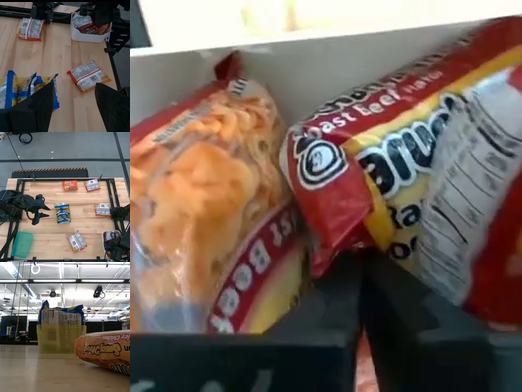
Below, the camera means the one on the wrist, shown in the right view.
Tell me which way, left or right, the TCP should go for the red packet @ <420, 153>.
Right
